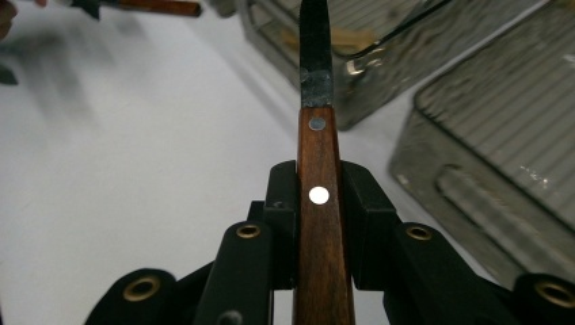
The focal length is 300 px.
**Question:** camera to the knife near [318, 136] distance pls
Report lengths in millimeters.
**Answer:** about 90 millimeters

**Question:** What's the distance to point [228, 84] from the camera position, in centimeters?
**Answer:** about 26.4 centimeters

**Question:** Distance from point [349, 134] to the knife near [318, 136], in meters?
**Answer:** about 0.143 meters

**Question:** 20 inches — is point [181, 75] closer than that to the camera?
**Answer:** yes

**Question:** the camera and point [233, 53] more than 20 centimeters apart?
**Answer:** yes

